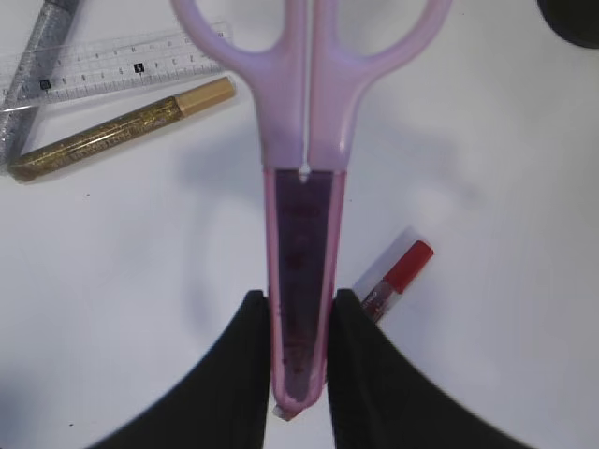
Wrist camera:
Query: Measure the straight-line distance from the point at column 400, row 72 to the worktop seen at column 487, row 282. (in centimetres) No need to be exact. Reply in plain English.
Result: roughly 14 centimeters
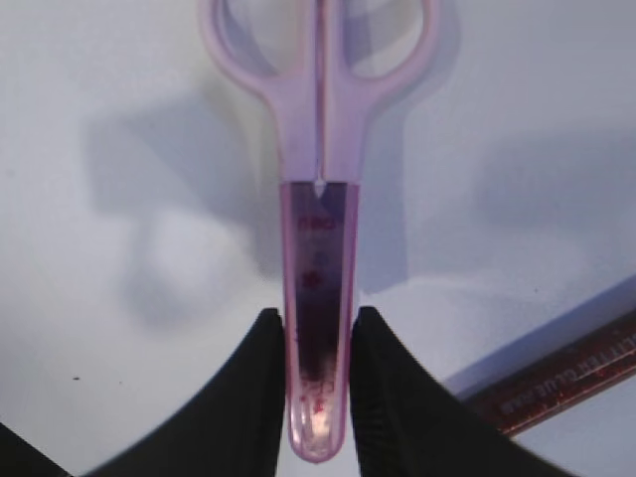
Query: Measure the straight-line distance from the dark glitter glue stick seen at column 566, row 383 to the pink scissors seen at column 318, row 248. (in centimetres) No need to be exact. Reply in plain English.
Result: roughly 9 centimeters
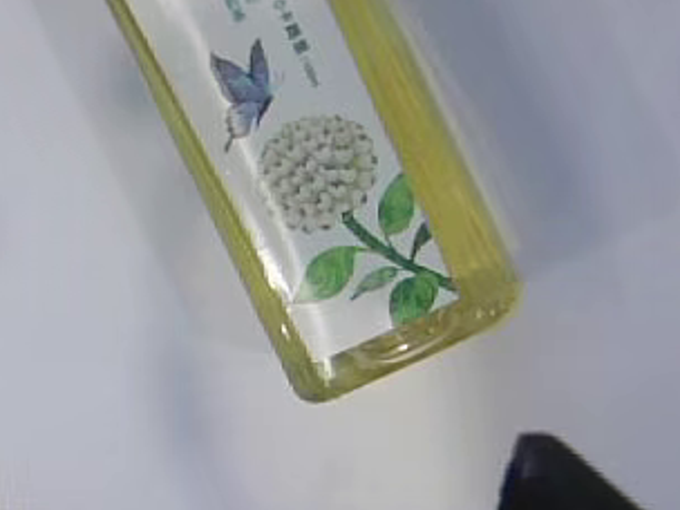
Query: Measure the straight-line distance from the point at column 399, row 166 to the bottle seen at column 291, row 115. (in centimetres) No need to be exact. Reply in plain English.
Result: roughly 3 centimeters
